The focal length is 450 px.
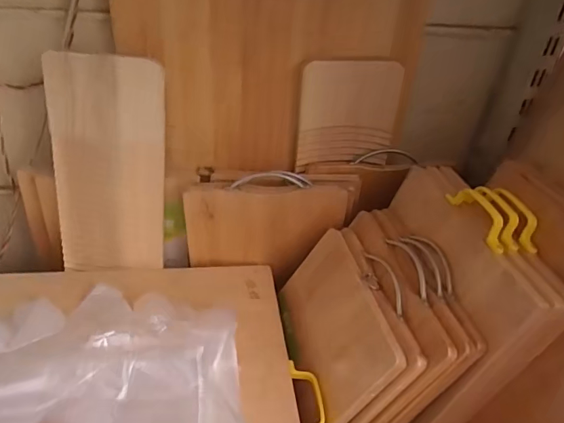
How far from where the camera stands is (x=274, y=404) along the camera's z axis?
1.874 ft

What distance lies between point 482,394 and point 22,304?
24.82 inches

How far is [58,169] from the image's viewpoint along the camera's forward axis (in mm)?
656

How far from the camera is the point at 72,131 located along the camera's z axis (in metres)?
0.64

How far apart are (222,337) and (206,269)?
0.645ft

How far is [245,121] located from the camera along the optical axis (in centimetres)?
73.3

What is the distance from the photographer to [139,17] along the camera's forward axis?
61.7cm

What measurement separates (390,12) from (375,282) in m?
0.39

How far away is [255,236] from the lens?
2.444 feet

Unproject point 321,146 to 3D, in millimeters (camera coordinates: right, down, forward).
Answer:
(68, -111, 765)

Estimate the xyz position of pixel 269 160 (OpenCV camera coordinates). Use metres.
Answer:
(-0.022, -0.087, 0.767)

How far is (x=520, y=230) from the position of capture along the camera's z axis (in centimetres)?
55.4

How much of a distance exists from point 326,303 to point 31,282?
0.47 m

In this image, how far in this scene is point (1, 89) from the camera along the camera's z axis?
2.202 feet

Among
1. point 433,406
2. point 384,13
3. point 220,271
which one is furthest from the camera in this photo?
point 220,271

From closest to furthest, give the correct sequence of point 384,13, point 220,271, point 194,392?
point 194,392
point 384,13
point 220,271

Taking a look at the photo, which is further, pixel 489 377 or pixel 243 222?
pixel 243 222

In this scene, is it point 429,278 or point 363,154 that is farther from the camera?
point 363,154

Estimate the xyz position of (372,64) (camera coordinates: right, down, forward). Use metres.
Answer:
(0.139, -0.227, 0.687)

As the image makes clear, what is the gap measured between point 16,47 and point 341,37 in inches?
18.56

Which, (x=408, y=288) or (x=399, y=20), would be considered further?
(x=399, y=20)

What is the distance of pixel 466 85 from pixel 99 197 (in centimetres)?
64.4

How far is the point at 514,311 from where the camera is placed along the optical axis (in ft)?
1.62
